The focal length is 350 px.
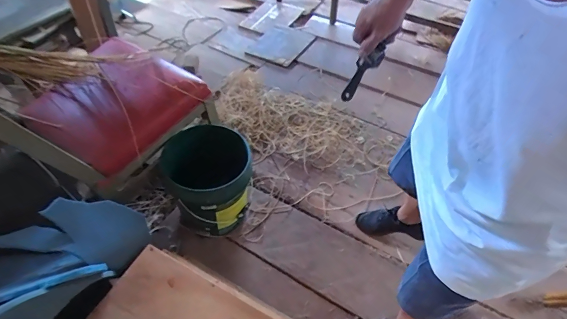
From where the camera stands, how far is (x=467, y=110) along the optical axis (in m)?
0.415

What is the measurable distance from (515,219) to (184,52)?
6.305 feet

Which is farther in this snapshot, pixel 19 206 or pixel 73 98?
pixel 73 98

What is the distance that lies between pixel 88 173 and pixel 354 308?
0.944 meters

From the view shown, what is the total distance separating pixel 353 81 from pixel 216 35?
1.673 meters

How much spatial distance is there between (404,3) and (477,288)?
0.475 m

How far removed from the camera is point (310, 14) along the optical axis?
242.2 cm

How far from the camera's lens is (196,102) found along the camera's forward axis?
1244mm

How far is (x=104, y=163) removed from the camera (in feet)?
3.636

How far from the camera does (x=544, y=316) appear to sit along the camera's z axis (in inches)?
46.08

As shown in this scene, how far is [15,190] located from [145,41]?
56.91 inches

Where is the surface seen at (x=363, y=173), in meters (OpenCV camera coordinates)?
(0.346, 0.059, 1.529)

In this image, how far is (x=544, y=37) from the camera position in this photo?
24.0 cm

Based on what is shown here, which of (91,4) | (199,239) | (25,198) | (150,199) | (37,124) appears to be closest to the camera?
(25,198)

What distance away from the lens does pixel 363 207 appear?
1419 mm

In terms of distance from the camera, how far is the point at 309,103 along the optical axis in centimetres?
178.7

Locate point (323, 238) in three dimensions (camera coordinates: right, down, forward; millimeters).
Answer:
(153, 301, 1346)

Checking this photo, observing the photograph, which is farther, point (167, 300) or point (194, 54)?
point (194, 54)

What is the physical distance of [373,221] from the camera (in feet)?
4.308

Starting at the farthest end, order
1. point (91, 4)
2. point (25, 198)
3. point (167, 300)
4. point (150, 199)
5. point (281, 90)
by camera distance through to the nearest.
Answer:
1. point (91, 4)
2. point (281, 90)
3. point (150, 199)
4. point (25, 198)
5. point (167, 300)

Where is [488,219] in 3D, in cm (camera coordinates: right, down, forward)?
(26.4, 7.8, 45.6)

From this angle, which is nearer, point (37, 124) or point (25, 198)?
point (25, 198)

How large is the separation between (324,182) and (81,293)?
0.961 m
